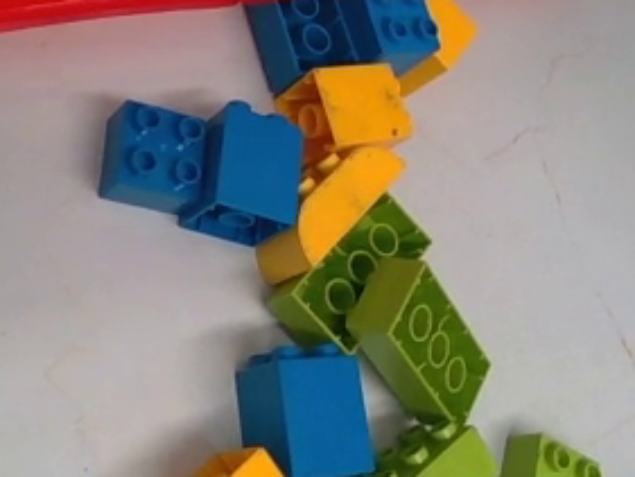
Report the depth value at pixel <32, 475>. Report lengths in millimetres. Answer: The camera is 273 mm from pixel <32, 475>.
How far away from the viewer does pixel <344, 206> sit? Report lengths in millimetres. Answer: The camera is 325 mm from pixel <344, 206>.
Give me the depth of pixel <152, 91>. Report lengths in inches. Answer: Depth: 13.0 in.
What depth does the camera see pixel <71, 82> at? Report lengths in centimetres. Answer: Its depth is about 31.3 cm.
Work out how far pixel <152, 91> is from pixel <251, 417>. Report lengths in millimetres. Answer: roughly 125 mm
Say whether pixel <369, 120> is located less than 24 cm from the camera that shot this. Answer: No.
